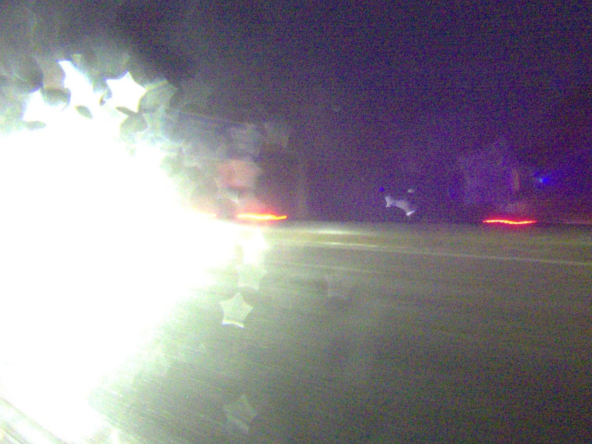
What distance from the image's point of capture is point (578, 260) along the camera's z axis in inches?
471

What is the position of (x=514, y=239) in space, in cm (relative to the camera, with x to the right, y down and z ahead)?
(585, 45, 1310)

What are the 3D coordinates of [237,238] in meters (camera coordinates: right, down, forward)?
(-2.43, 0.65, 19.44)

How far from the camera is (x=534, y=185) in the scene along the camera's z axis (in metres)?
65.1

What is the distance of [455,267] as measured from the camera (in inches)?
417

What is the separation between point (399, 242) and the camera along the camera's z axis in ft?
49.3

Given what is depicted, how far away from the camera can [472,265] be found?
36.4 feet

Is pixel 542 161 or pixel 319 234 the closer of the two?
pixel 319 234

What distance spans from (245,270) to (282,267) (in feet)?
2.95

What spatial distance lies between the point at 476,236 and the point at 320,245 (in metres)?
5.17

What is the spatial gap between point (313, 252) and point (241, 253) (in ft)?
7.01

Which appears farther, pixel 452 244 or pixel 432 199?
pixel 432 199

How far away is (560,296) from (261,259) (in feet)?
23.3

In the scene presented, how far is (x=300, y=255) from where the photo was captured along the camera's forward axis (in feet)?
44.0

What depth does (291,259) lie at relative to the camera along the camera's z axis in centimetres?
1253

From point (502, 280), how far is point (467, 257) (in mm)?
4057

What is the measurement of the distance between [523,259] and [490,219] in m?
4.23

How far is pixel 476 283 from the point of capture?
8838 mm

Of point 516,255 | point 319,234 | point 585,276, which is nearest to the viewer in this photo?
point 585,276

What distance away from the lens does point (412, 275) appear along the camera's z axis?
9.61 meters

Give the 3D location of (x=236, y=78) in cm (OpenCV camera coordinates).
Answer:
(-29, -69, 229)

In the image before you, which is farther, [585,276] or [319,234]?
[319,234]

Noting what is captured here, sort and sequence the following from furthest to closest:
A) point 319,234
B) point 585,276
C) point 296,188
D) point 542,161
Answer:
point 542,161 > point 296,188 > point 319,234 > point 585,276
